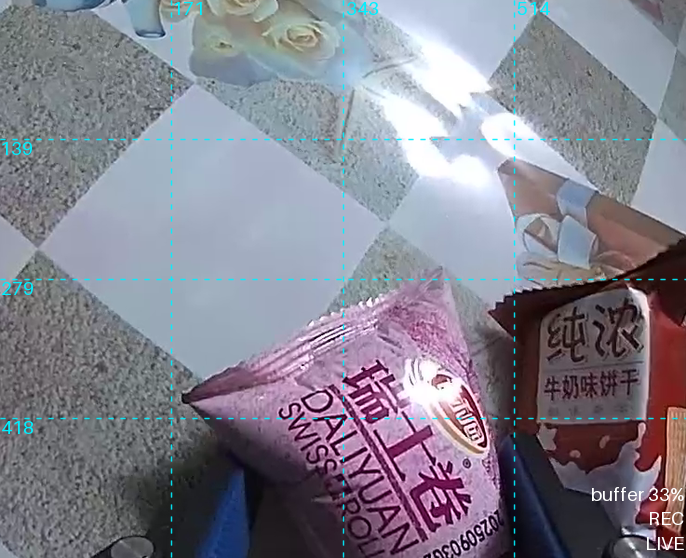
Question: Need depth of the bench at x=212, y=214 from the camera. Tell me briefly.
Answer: The bench at x=212, y=214 is at a depth of 0.136 m.

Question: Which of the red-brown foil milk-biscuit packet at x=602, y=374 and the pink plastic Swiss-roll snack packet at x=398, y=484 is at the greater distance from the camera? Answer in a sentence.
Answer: In terms of distance to the camera, between the red-brown foil milk-biscuit packet at x=602, y=374 and the pink plastic Swiss-roll snack packet at x=398, y=484 the larger belongs to the red-brown foil milk-biscuit packet.

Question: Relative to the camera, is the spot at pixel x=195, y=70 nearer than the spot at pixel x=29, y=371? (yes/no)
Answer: no

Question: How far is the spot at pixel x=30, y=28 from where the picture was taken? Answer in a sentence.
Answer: The spot at pixel x=30, y=28 has a depth from the camera of 0.134 m.

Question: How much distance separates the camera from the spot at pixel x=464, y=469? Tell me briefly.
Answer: The spot at pixel x=464, y=469 sits 0.099 m from the camera.

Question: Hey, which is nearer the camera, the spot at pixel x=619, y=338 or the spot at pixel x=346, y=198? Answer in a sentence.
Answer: Between the spot at pixel x=346, y=198 and the spot at pixel x=619, y=338, the nearer to the camera turns out to be the spot at pixel x=619, y=338.

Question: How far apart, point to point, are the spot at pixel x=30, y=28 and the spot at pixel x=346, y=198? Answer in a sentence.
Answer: Between the spot at pixel x=30, y=28 and the spot at pixel x=346, y=198, the distance is 0.105 m.

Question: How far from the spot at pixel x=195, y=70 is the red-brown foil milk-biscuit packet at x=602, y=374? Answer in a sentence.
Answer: A straight line from the red-brown foil milk-biscuit packet at x=602, y=374 to the spot at pixel x=195, y=70 would be 0.129 m long.

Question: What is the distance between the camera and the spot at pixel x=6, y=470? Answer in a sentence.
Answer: Along the camera's viewing axis, the spot at pixel x=6, y=470 is 0.106 m out.

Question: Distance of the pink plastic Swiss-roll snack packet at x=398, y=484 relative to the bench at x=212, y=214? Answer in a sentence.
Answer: The distance separating the bench at x=212, y=214 and the pink plastic Swiss-roll snack packet at x=398, y=484 is roughly 0.077 m.

